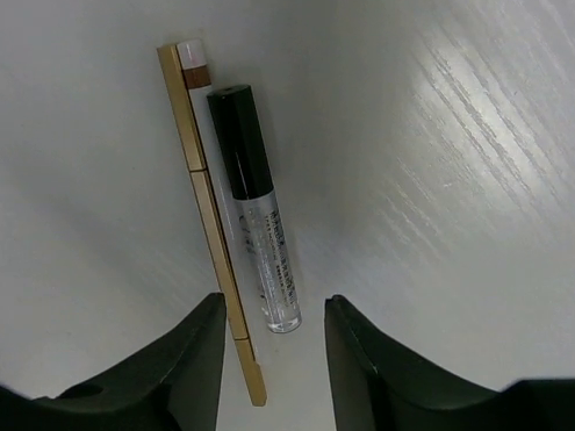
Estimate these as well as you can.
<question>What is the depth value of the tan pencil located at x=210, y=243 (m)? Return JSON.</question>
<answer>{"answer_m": 0.170}</answer>
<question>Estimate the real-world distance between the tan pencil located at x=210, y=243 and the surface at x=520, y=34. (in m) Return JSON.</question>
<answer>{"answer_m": 0.118}</answer>
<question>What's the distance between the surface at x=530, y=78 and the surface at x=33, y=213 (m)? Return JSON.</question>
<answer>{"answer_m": 0.180}</answer>
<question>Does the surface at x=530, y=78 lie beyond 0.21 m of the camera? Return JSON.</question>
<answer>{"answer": false}</answer>
